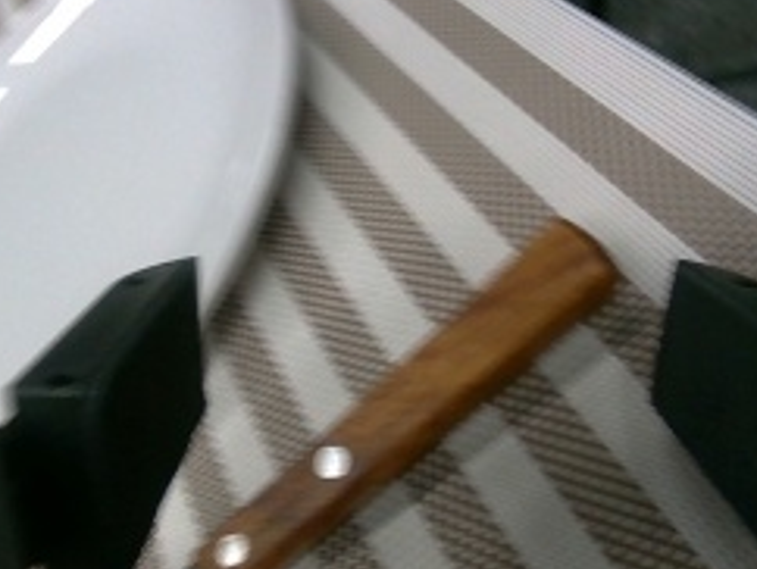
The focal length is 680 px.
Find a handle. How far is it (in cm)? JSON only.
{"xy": [555, 286], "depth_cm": 12.1}
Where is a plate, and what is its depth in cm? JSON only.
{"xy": [82, 170], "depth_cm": 22.9}
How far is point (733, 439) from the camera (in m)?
0.078
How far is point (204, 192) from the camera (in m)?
0.191
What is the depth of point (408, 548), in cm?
12.5
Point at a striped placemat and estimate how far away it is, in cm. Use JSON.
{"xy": [492, 120], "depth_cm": 15.7}
